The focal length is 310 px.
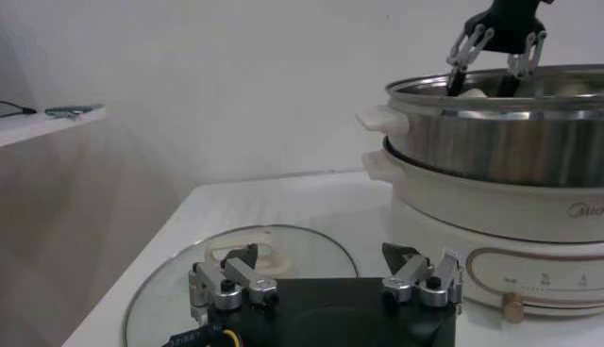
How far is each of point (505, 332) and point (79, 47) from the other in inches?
34.03

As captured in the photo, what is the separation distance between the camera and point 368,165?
0.392 metres

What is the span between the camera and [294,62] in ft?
2.154

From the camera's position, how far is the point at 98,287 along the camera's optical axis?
87.5 centimetres

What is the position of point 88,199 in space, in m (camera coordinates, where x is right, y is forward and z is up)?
(-0.545, 0.772, -0.058)

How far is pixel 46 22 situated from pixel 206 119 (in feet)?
1.196

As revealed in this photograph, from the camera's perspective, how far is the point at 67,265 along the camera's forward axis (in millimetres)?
846

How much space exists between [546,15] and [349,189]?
20.83 inches

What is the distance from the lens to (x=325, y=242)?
1.539 feet

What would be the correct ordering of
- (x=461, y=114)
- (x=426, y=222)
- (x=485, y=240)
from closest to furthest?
(x=461, y=114) < (x=485, y=240) < (x=426, y=222)

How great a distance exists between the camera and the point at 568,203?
0.252 metres

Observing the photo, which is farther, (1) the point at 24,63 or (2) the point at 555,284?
(1) the point at 24,63

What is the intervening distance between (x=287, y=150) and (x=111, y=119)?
0.405 m

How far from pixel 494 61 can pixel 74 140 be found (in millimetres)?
959

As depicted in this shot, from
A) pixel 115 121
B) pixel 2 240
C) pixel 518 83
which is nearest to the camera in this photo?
pixel 518 83

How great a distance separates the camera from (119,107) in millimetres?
690

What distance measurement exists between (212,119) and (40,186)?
1.557 ft

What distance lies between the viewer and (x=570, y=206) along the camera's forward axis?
0.831ft

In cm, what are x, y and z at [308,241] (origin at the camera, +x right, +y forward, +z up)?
(0.5, 47.6, -10.0)

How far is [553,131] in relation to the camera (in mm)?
236

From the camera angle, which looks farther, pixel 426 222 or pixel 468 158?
pixel 426 222

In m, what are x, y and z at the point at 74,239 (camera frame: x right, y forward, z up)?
(-0.614, 0.816, -0.169)
